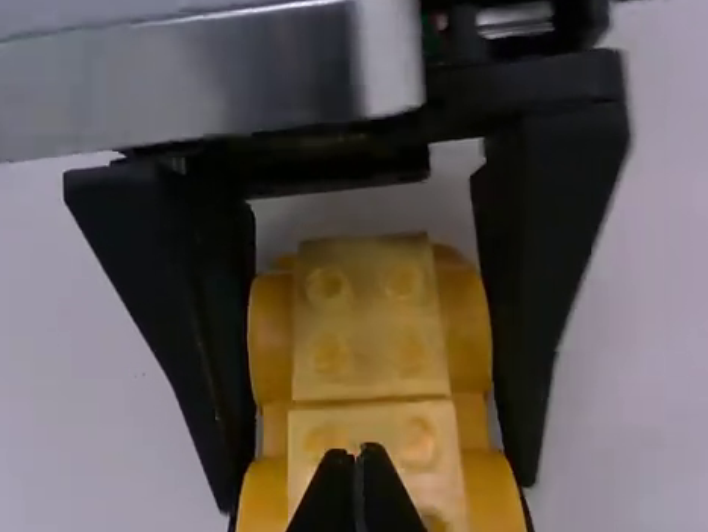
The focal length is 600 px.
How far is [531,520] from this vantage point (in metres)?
0.135

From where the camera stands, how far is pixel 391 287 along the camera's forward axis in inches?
5.04

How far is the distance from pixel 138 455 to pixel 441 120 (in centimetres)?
11.4

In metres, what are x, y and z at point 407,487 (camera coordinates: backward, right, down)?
(-0.107, 0.010, 0.040)

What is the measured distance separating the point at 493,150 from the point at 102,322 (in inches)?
4.80

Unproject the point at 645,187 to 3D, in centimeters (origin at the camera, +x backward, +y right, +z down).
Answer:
(-18.7, 9.2, -2.5)

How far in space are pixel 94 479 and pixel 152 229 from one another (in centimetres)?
8.0

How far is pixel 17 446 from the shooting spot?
0.511 feet

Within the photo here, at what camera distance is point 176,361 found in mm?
116

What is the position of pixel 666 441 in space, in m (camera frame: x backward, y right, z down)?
(-0.147, 0.077, 0.044)

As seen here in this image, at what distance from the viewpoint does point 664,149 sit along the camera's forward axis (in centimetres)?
19.4

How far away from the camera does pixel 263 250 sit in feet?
0.600

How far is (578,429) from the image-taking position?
0.491ft

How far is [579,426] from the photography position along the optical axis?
150 millimetres

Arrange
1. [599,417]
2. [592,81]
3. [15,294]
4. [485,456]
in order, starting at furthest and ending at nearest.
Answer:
[15,294] → [599,417] → [485,456] → [592,81]

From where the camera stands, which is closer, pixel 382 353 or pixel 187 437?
pixel 382 353

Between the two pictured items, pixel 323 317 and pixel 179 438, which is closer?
pixel 323 317

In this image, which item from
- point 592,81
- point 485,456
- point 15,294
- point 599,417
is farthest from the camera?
point 15,294

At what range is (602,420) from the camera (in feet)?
0.494

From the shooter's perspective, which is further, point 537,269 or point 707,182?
point 707,182

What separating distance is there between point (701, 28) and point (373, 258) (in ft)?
0.590

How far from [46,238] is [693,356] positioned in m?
0.195

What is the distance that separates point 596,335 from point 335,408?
84 millimetres
